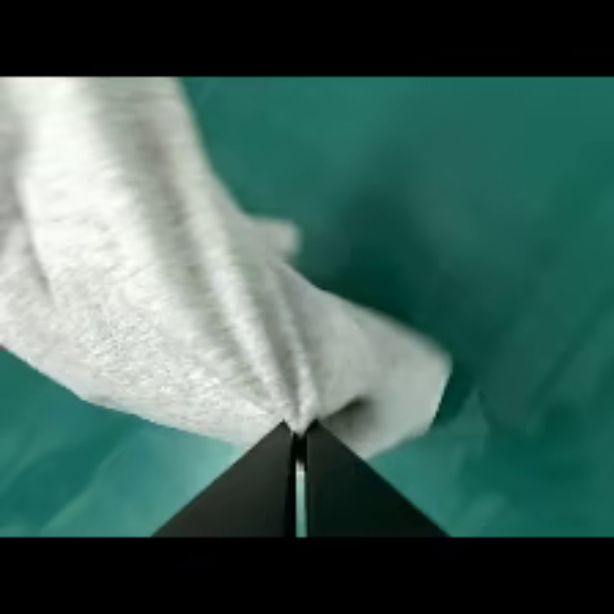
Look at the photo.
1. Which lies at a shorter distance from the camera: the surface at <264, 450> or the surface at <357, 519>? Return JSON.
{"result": "surface at <357, 519>"}
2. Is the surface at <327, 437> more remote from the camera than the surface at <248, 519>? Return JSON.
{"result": true}
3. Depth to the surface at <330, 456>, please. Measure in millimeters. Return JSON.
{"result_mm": 138}
